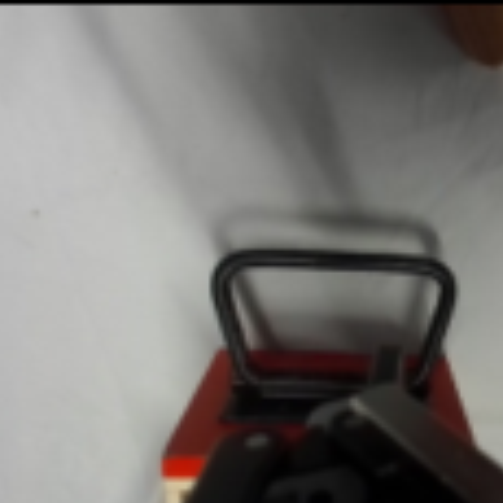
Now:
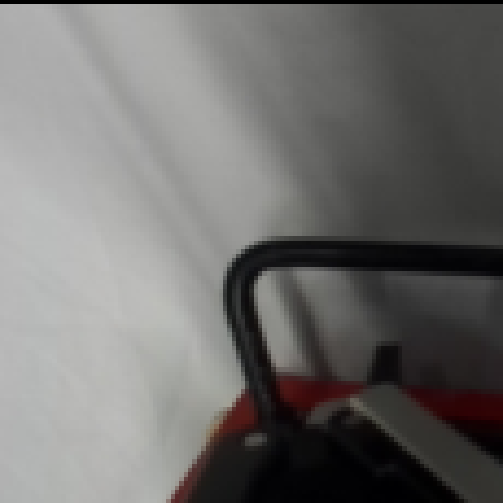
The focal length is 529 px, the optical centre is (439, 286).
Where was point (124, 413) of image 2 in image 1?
[121, 481]
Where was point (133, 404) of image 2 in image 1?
[128, 475]
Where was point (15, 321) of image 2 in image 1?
[41, 424]
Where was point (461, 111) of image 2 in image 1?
[362, 295]
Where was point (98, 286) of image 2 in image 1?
[106, 401]
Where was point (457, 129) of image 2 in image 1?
[359, 305]
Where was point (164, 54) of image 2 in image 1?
[160, 262]
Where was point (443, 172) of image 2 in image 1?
[351, 329]
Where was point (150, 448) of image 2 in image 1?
[140, 502]
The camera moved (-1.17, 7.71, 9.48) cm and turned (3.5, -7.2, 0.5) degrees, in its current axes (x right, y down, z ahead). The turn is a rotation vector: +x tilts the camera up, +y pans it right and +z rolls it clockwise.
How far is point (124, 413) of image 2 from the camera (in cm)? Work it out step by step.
Same point in image 1: (121, 481)
Lens distortion: small
With the camera's turn undone = (121, 481) rotated by (-3.5, 7.2, -0.5) degrees = (201, 507)
Disparity in y = 507 - 413 = 94 px
Pixels from centre = 507 - 286 = 221 px
Depth = (focal length * move down - pixels from centre * move ahead) / disparity = (529 * 7.71 - 221 * 9.48) / 94 = (4078.59 - 2095.08) / 94 = 1983.51 / 94 = 21.1 cm
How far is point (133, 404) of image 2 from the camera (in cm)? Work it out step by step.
Same point in image 1: (128, 475)
Lens distortion: small
With the camera's turn undone = (128, 475) rotated by (-3.5, 7.2, -0.5) degrees = (207, 501)
Disparity in y = 501 - 404 = 97 px
Pixels from centre = 501 - 286 = 215 px
Depth = (focal length * move down - pixels from centre * move ahead) / disparity = (529 * 7.71 - 215 * 9.48) / 97 = (4078.59 - 2038.2) / 97 = 2040.39 / 97 = 21.0 cm
